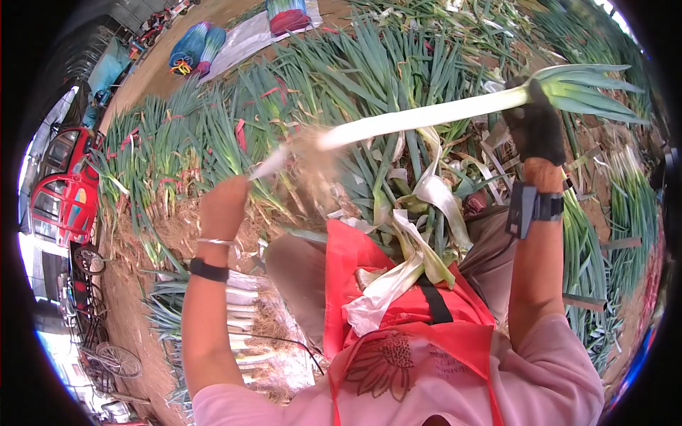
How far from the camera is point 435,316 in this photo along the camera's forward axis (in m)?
0.32

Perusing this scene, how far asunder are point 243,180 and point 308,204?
1.749 ft

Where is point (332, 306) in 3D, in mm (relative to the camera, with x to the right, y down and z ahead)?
(-28, 188, 377)

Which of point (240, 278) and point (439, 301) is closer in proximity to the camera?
point (439, 301)

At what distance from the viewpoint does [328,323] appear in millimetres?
370

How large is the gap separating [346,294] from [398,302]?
0.361 ft

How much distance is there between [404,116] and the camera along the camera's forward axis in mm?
236

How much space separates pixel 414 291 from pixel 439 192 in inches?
11.93

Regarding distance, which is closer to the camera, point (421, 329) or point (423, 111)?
point (421, 329)

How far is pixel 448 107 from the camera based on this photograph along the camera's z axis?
22.0 cm

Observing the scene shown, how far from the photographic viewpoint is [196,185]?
877mm

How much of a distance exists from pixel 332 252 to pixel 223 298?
0.22 metres

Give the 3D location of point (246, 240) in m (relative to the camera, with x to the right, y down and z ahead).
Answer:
(-0.462, 0.160, 0.912)

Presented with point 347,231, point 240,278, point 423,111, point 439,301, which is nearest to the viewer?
point 423,111

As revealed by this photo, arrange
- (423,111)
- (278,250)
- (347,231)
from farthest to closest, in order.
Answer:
(347,231)
(278,250)
(423,111)

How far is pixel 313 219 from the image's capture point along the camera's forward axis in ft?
2.78

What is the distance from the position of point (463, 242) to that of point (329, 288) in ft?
1.57

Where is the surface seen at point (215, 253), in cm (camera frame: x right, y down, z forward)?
(-19.8, 7.2, 27.8)

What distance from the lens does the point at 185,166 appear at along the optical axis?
35.58 inches

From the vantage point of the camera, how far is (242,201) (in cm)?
32.3

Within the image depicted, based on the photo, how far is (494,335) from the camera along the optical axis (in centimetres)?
22.5

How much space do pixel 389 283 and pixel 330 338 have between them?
167 millimetres
